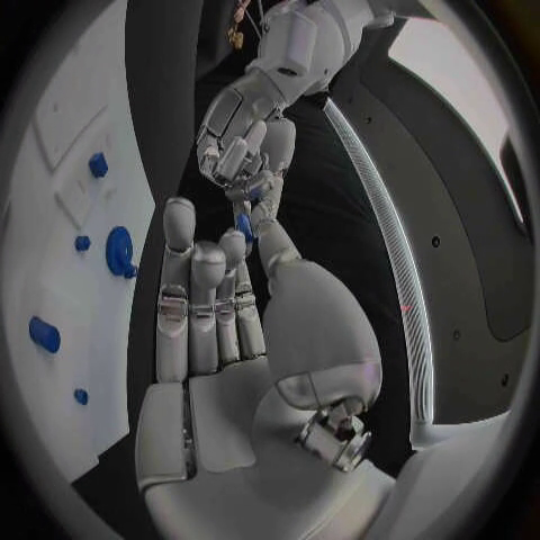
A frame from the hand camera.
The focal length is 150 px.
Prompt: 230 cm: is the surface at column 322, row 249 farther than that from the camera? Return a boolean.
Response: False

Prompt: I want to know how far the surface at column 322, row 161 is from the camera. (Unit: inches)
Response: Approximately 57.2 in.

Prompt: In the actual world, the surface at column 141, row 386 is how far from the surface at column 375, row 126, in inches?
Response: Around 100.8 in, point to point.

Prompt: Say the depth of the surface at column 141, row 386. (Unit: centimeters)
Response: About 24.4 cm.

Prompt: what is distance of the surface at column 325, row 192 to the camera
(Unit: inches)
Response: Approximately 49.8 in.

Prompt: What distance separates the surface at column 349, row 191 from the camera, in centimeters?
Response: 142.4 cm, roughly.

